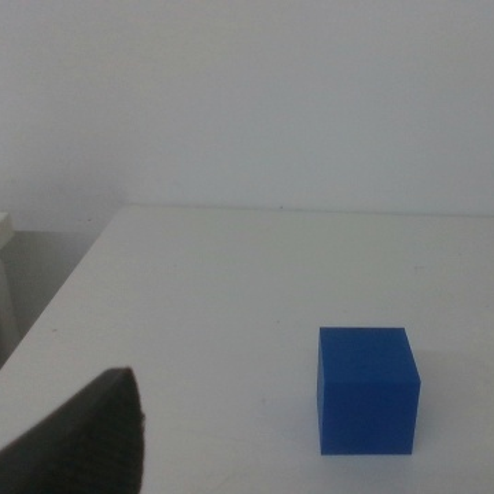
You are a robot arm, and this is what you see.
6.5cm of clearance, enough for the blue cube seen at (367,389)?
Yep.

